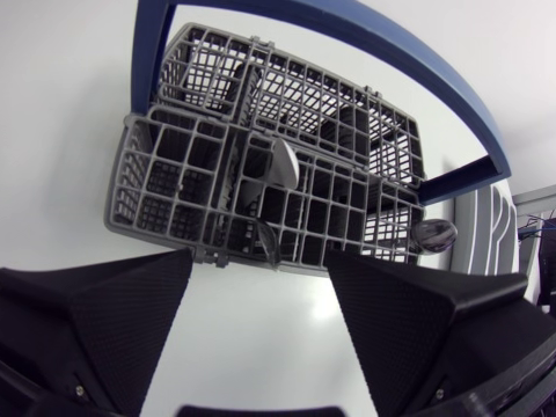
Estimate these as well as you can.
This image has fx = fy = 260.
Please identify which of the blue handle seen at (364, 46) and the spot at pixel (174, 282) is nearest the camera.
blue handle seen at (364, 46)
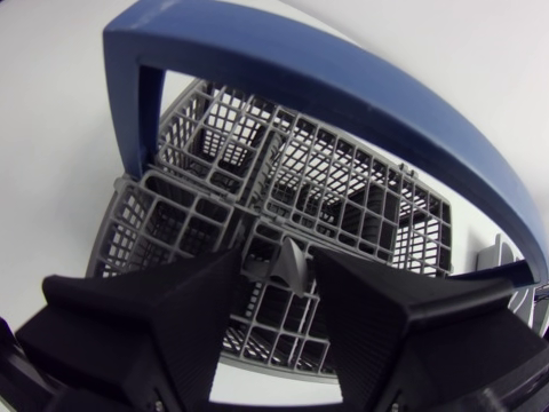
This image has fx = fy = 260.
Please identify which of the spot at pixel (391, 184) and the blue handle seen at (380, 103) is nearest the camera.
blue handle seen at (380, 103)
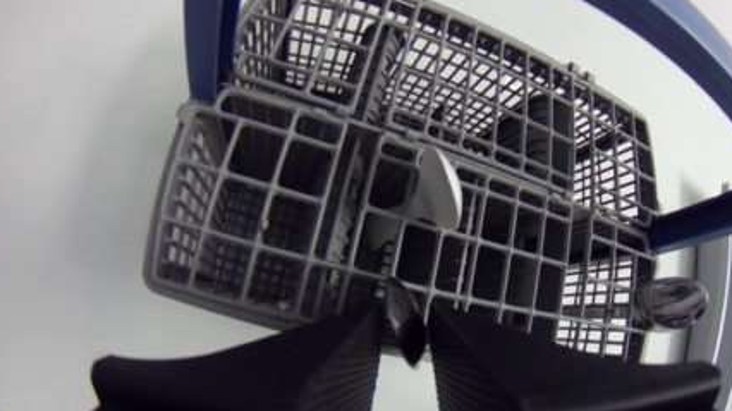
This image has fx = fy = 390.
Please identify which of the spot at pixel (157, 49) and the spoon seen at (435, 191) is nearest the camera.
spoon seen at (435, 191)
